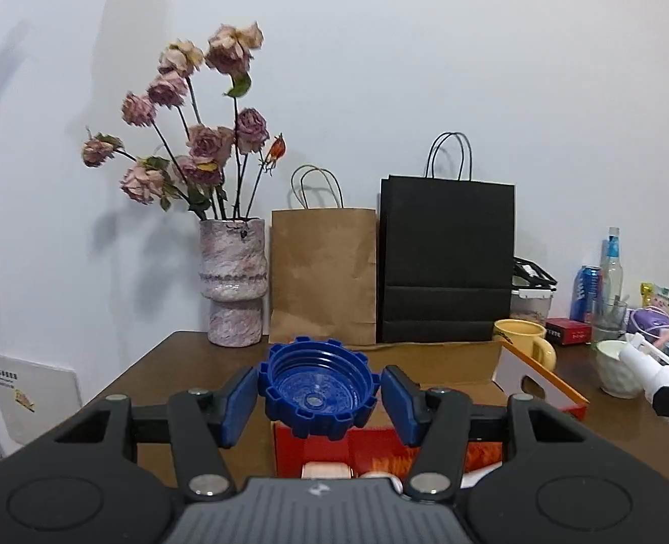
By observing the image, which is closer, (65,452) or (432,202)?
(65,452)

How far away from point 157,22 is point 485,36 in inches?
30.47

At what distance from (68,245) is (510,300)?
3.343ft

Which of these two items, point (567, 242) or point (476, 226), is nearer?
point (476, 226)

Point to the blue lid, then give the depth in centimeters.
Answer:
(319, 393), 15.8 centimeters

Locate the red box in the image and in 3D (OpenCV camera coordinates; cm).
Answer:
(369, 448), at (3.2, 15.5, 30.7)

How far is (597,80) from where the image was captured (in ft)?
2.306

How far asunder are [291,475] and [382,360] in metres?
0.255

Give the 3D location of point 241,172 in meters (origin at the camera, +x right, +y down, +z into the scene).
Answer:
(-0.156, -0.169, 0.611)

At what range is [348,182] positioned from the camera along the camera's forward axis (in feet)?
2.474

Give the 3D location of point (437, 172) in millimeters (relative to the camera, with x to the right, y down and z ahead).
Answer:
(217, -207, 751)

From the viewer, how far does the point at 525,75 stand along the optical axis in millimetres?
711

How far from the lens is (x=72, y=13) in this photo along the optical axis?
0.672m

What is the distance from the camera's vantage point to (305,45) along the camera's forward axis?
708 mm

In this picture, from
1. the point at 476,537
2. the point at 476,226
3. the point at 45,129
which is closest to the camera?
the point at 476,537

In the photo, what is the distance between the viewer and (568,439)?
2.88 inches

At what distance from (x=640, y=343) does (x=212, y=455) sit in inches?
29.06

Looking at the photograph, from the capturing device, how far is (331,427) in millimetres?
137

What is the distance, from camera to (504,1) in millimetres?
680

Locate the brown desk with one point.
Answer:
(161, 374)
